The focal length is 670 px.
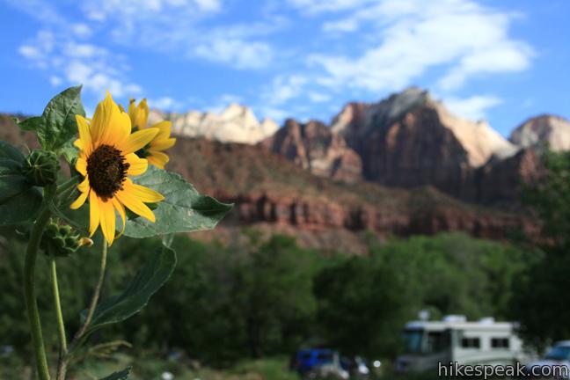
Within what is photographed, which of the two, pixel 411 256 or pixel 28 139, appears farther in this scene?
pixel 411 256

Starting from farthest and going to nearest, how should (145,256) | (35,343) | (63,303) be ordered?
(145,256), (63,303), (35,343)

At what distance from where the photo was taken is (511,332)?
75.7 feet

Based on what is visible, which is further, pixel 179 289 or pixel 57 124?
pixel 179 289

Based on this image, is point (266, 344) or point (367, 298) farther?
point (266, 344)

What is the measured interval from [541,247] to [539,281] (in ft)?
6.62

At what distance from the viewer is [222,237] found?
203ft

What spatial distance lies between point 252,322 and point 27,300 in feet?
112

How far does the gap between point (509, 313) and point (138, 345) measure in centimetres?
1189

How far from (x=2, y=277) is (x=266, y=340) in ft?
62.6

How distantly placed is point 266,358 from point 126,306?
111 feet

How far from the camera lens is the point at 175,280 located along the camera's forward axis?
32688 mm

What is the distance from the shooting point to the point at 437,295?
4966cm

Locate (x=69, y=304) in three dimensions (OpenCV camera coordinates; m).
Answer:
(-6.61, 3.52, 20.55)

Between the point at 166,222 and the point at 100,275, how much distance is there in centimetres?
22

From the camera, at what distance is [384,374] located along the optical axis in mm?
20250

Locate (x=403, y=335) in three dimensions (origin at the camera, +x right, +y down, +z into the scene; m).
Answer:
(4.44, 5.46, 25.16)

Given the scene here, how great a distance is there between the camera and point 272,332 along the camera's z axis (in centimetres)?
3603

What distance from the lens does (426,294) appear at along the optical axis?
49.8 m

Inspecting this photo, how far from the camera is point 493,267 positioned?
184ft

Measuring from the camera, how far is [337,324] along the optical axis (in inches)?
996

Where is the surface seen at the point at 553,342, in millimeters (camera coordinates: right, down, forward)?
(8092, 4596, 20203)

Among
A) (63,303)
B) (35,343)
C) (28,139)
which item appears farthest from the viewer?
(28,139)
